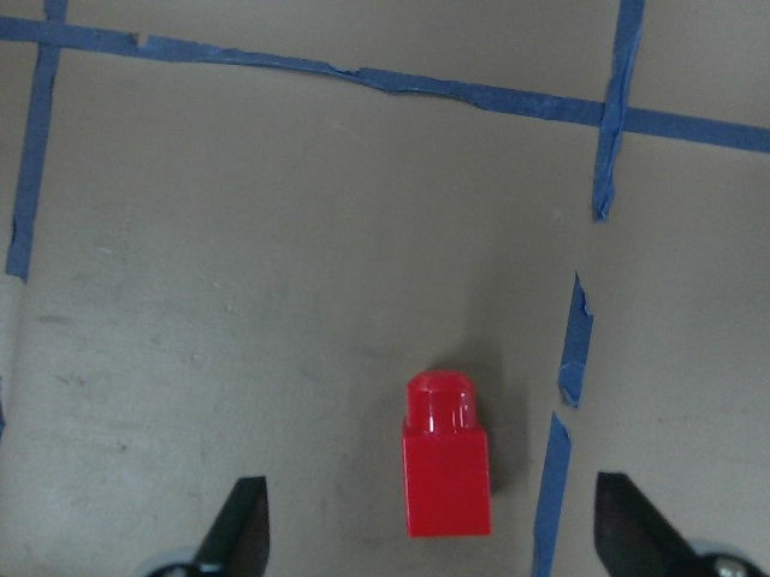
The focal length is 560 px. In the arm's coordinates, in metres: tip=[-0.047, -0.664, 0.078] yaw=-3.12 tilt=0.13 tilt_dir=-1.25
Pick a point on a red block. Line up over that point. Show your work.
Red block: pixel (445, 470)
Going straight down, the gripper lands at: (425, 448)
Offset right in the image ~ 0.008 m
Offset up in the image ~ -0.008 m
Image right, in the arm's axes = (cos(yaw), sin(yaw)) = (cos(-3.12), sin(-3.12)) = (-1.000, -0.022)
Image up, in the arm's axes = (-sin(yaw), cos(yaw)) = (0.022, -1.000)
Move = offset right * image right + offset up * image up = 0.008 * (-1.000, -0.022) + (-0.008) * (0.022, -1.000) = (-0.008, 0.008) m
Goal = tip + move = (-0.047, -0.664) + (-0.008, 0.008) = (-0.055, -0.656) m
Length of the move = sqrt((-0.008)**2 + 0.008**2) = 0.011 m
Lined up before moving (within 0.02 m)? 0.011 < 0.02, so yes
